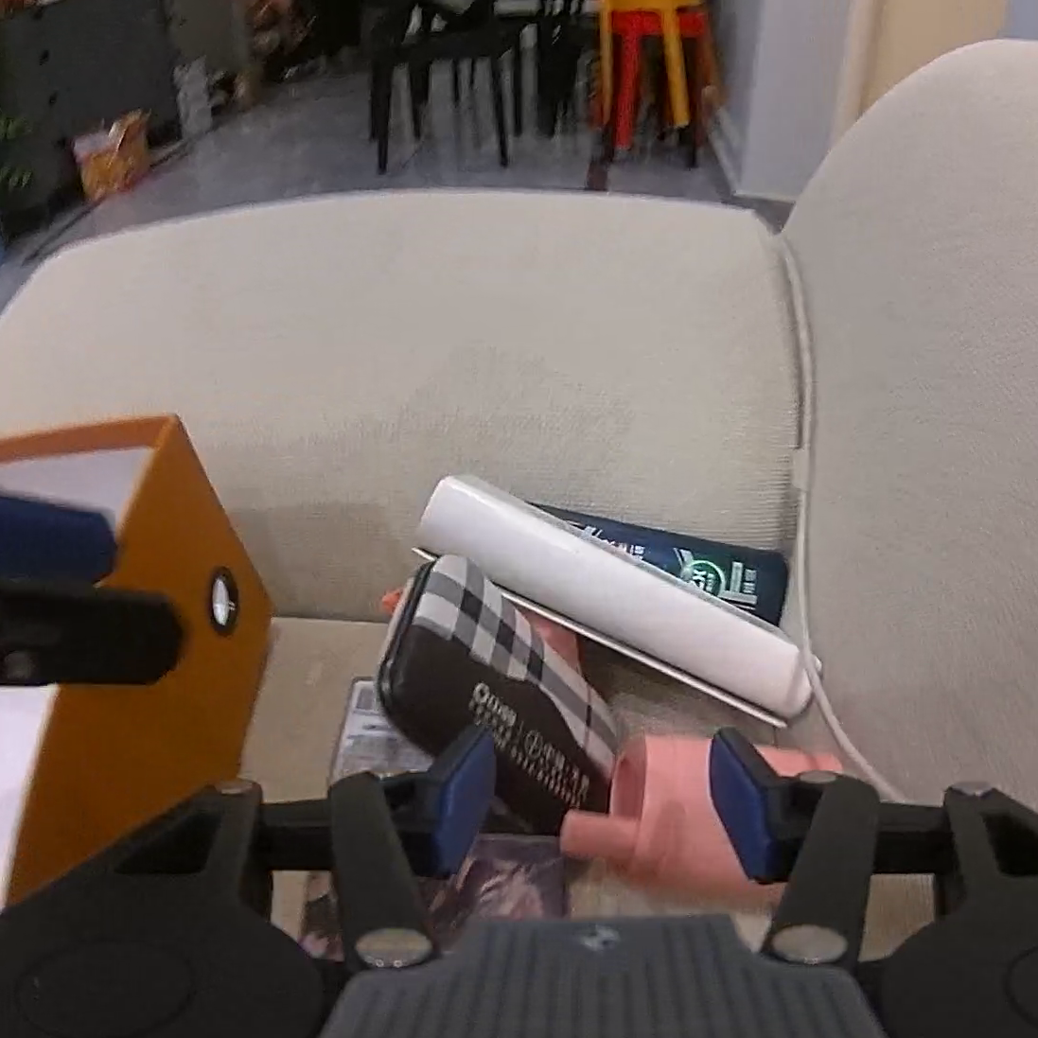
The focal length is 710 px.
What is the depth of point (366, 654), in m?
0.322
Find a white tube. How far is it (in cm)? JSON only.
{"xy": [616, 600], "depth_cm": 26.6}
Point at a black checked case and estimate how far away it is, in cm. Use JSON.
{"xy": [502, 666], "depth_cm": 22.8}
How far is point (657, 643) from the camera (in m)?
0.268
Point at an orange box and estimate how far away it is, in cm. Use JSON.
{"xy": [151, 745], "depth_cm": 20.4}
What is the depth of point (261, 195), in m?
2.015
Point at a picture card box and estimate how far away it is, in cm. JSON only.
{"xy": [512, 884], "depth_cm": 22.8}
